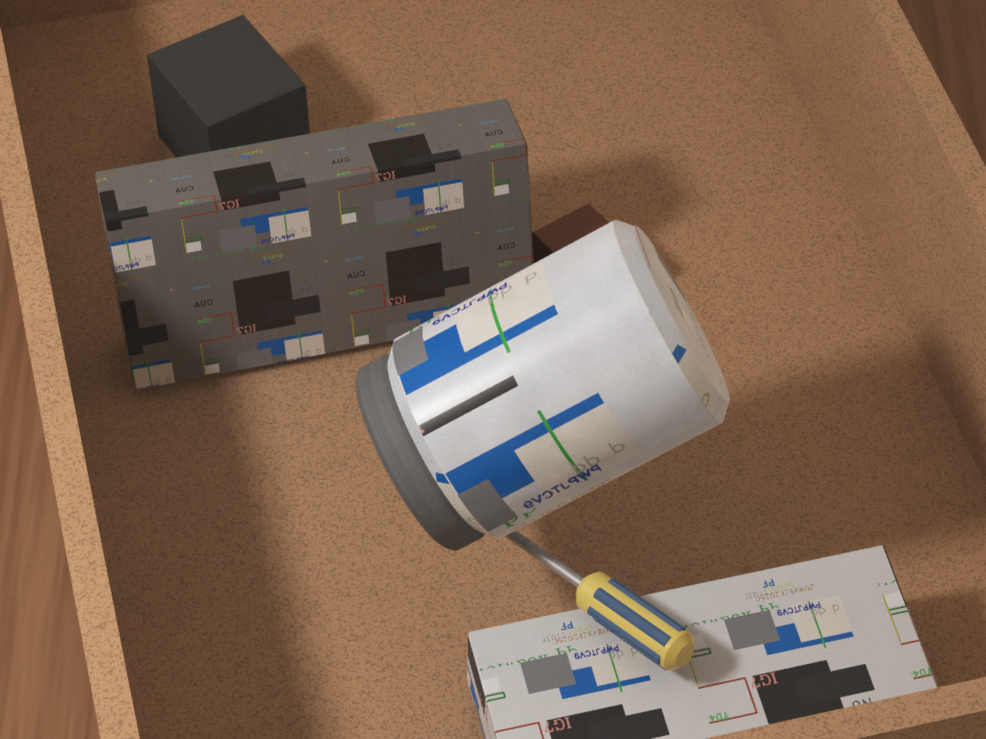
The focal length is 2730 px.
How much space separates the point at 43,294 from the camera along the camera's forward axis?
109.3 cm

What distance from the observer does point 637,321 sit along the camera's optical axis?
1011 mm

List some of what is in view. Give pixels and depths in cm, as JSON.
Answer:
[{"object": "jar", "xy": [541, 388], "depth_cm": 101.9}, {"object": "screwdriver", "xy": [621, 611], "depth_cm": 104.7}]

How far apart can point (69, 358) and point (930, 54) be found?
45.6cm

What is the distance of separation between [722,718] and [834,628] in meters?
0.06

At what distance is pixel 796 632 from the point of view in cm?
106.6

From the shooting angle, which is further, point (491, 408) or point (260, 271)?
point (260, 271)

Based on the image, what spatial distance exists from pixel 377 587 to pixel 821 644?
0.632ft

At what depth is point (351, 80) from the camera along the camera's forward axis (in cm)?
134.9

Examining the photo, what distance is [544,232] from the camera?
1.24m

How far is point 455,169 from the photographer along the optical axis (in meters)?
1.18

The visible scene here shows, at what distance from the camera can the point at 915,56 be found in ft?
3.88

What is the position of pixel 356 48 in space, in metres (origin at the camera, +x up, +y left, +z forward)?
(0.161, 0.068, 1.365)

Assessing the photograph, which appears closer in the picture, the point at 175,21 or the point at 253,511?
the point at 253,511

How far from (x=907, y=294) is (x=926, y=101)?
0.10 m

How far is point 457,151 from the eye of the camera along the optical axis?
117.4 centimetres

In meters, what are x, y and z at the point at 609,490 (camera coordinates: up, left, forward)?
(-0.052, -0.050, 1.173)
